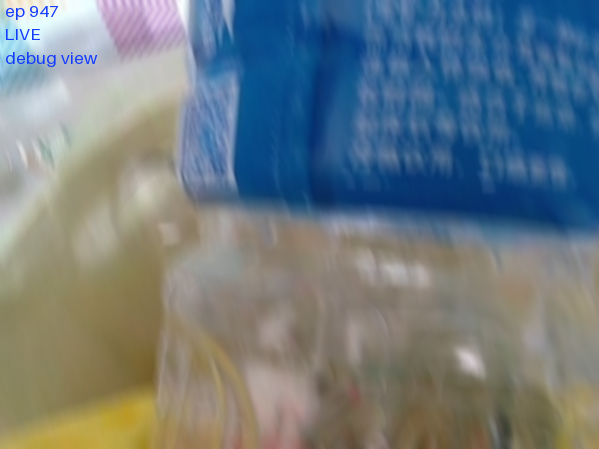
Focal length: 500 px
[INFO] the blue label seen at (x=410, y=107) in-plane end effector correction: Right: 0.8cm / up: 5.9cm
